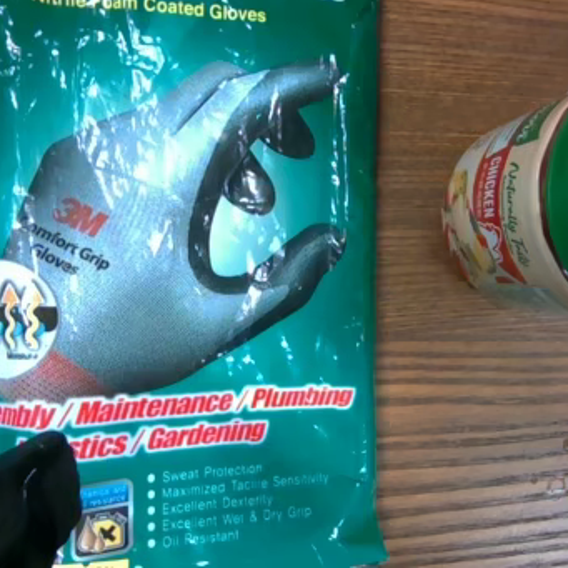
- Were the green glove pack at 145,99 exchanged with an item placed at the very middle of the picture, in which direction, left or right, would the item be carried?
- Left.
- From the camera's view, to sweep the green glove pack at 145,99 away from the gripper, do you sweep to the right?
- No.
